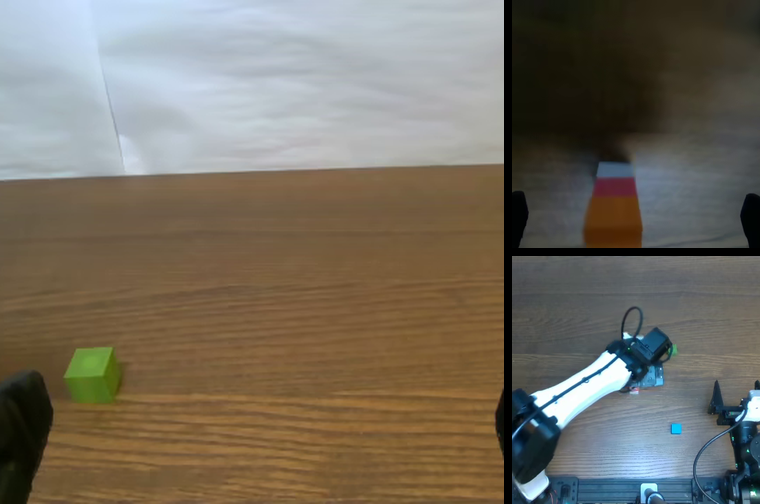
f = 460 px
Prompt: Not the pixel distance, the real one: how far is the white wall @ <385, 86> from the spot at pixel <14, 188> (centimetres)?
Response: Straight line: 51.5 cm.

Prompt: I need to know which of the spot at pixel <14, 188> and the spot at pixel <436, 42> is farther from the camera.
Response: Probably the spot at pixel <14, 188>.

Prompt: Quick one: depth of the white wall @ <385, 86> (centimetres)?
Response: The white wall @ <385, 86> sits about 56.8 cm away.

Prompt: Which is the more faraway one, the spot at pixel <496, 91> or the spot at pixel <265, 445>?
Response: It's the spot at pixel <496, 91>.

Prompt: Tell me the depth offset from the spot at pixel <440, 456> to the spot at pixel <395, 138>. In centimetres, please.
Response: Roughly 34.1 cm.

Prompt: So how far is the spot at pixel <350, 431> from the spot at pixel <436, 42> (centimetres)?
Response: Close to 46.9 cm.

